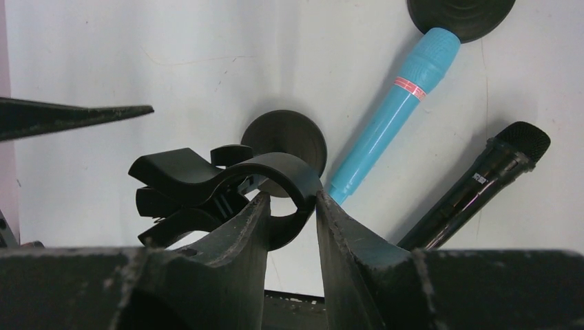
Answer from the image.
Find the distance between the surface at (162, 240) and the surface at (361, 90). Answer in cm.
The distance is about 28.0 cm.
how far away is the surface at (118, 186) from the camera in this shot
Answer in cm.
Maybe 43.0 cm.
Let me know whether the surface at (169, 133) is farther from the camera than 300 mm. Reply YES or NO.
YES
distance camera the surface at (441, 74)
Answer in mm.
It's roughly 304 mm from the lens.
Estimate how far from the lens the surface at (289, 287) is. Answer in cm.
Maybe 39.4 cm.
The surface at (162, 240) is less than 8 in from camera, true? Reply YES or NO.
YES
